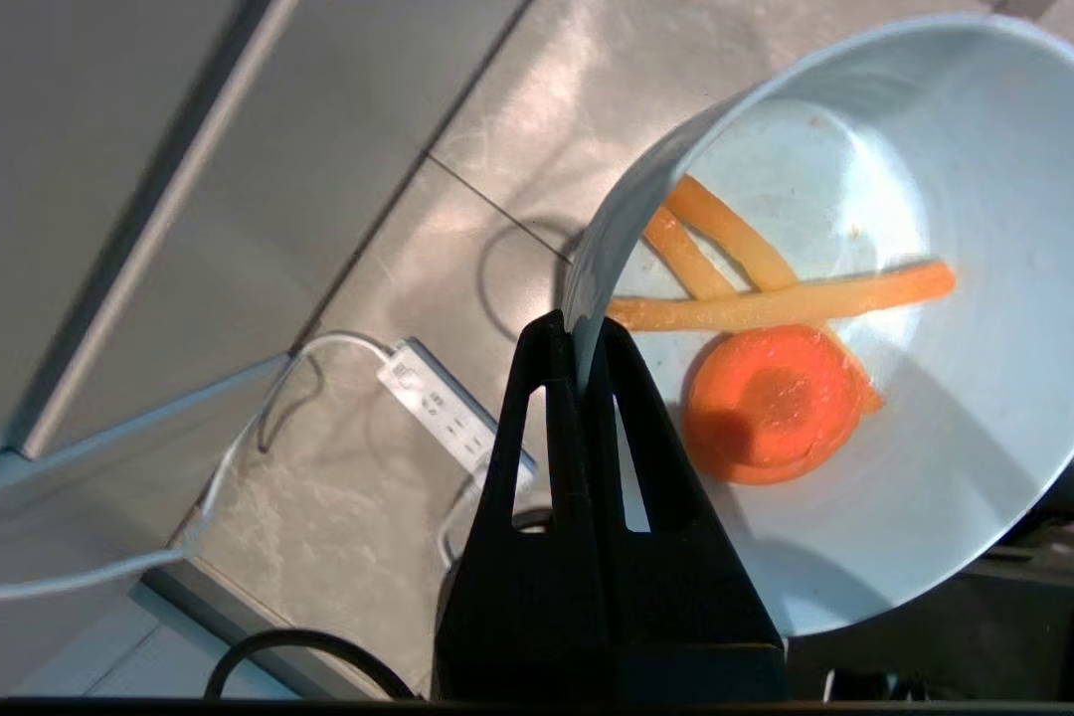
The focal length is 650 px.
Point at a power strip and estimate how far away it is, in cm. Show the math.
Location: (418, 379)
Endpoints: (425, 427), (465, 390)
Size in the image = √((465 − 425)² + (427 − 390)²) = 54 px
True size ≈ 6.3 cm
Depth = focal length × true size ÷ size in the image = 650 × 6.3 ÷ 54 = 75.8 cm
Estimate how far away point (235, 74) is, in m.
0.296
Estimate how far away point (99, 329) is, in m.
0.338
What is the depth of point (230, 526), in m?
0.850
